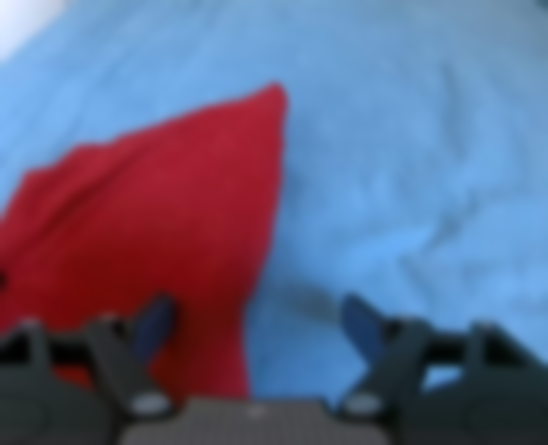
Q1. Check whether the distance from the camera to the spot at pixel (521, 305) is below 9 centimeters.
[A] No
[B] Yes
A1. [A] No

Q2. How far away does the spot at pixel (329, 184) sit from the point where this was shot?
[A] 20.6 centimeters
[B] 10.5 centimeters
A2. [A] 20.6 centimeters

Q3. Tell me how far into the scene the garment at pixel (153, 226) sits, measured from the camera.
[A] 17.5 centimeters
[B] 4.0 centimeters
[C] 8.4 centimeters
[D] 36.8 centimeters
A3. [A] 17.5 centimeters

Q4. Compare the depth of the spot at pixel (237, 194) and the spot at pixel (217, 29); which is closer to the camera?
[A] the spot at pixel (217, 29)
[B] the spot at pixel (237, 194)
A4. [B] the spot at pixel (237, 194)

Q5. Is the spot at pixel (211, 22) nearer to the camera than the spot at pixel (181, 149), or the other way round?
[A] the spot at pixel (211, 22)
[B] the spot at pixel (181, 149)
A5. [B] the spot at pixel (181, 149)

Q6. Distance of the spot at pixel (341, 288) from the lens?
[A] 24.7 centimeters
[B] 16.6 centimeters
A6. [B] 16.6 centimeters

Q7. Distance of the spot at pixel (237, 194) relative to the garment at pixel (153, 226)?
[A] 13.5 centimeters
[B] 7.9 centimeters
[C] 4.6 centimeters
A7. [C] 4.6 centimeters

